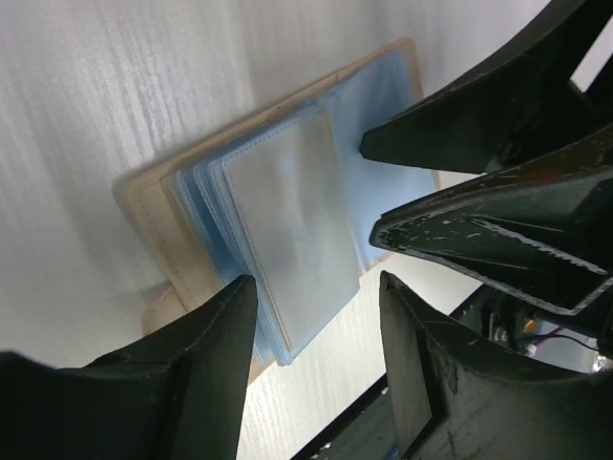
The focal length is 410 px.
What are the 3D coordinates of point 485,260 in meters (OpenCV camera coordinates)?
(0.068, 0.012, 0.155)

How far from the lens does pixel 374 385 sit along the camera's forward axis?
26.9cm

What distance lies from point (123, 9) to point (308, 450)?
0.763ft

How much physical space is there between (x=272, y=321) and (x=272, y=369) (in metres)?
0.043

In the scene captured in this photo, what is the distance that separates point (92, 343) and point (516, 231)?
149mm

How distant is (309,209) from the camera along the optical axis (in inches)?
6.78

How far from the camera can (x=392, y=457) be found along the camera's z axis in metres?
0.303

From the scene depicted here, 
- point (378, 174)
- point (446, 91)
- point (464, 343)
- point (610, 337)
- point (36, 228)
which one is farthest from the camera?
point (610, 337)

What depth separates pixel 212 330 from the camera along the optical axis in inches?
3.63

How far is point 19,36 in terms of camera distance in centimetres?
10.6

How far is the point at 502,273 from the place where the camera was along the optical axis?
6.06 inches

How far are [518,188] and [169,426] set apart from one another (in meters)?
0.117

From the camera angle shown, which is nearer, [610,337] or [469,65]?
[469,65]

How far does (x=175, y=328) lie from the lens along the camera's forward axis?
0.308 feet

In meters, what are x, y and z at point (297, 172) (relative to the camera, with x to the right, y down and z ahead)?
(-0.004, -0.023, 0.163)

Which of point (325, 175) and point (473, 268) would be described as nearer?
point (473, 268)

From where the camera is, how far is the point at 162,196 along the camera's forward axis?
0.140 metres

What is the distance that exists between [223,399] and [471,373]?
0.201 ft

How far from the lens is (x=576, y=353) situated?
2.030ft

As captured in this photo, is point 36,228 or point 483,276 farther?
point 483,276

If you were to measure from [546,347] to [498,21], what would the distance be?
1.377ft

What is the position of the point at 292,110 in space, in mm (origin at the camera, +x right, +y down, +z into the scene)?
(-6, -48, 164)

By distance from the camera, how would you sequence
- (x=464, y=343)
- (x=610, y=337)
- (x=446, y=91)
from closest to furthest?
(x=464, y=343)
(x=446, y=91)
(x=610, y=337)
